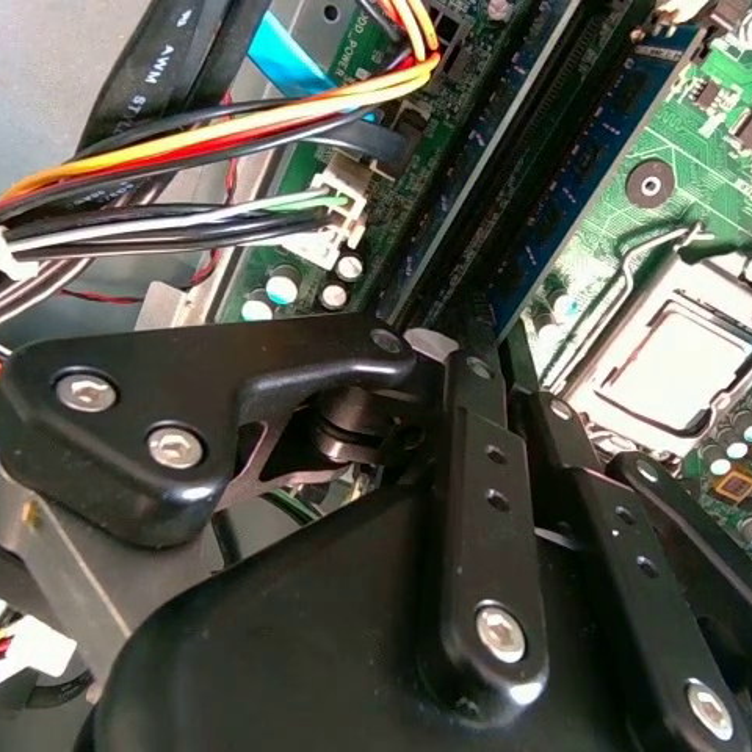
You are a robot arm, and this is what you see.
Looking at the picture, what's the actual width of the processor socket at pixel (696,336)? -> 55 millimeters.
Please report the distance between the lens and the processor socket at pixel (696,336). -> 169 millimeters.
